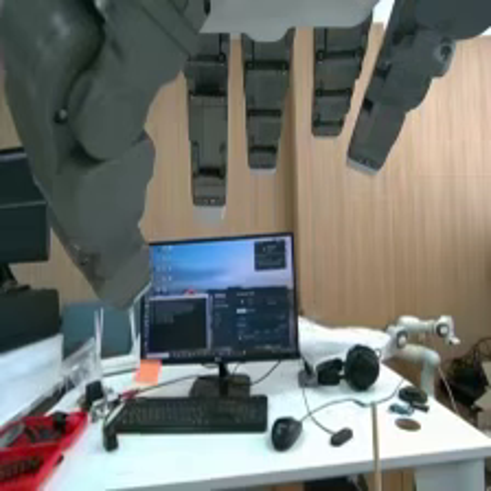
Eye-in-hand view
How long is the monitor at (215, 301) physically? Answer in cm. 52.8
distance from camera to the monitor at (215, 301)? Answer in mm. 1039
